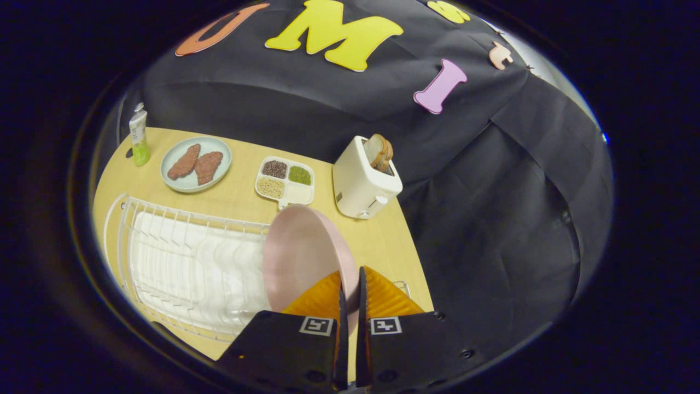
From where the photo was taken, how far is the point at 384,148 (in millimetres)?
431

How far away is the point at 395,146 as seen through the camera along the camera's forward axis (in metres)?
0.732

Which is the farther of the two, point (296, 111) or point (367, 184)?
point (296, 111)

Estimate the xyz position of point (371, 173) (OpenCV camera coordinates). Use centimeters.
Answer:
(4.1, -7.9, 43.4)

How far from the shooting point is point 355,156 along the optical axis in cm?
48.1

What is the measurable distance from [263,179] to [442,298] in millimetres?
1058

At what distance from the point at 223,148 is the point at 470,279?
47.27 inches

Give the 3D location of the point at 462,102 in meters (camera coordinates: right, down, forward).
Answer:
(0.488, -0.514, 0.559)

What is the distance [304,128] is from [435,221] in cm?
83.3

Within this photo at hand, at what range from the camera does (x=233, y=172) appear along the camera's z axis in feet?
1.327

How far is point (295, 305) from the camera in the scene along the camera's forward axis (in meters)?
0.085

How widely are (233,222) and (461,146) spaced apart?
102.3 centimetres

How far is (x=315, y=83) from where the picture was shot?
420 mm

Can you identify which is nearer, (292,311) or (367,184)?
(292,311)

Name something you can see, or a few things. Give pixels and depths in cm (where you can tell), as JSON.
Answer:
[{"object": "light blue plate", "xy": [196, 163]}, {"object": "white wire dish rack", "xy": [186, 262]}, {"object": "light wooden table", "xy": [383, 241], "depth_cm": 53.9}, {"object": "pale pink plate", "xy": [298, 254]}, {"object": "white toaster", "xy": [363, 178], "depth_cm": 42.6}]

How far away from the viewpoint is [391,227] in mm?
605

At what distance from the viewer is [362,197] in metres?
0.462

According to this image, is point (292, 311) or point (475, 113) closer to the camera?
point (292, 311)
